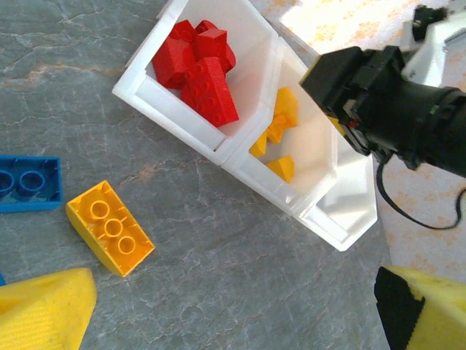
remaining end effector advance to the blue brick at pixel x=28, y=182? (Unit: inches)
3.5

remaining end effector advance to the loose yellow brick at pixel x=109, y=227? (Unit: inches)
3.9

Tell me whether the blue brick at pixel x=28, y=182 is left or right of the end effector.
left

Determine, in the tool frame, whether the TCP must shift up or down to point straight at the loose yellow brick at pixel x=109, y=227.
down

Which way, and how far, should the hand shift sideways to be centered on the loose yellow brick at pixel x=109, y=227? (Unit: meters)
left by 0.089

